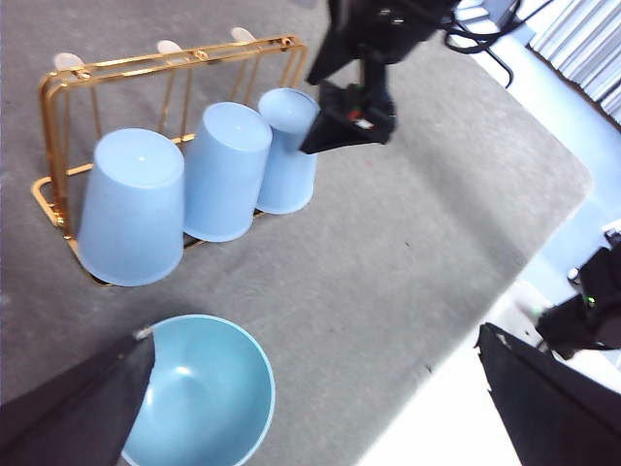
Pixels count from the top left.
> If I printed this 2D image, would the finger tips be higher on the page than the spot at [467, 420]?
yes
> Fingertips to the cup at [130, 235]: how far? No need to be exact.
0.24 m
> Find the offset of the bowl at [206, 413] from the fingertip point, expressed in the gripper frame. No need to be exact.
left: 0.09 m, then down: 0.20 m, then forward: 0.18 m
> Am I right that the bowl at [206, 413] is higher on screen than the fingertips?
no
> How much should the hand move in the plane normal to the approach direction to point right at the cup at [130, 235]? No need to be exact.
left: 0.14 m, then down: 0.04 m
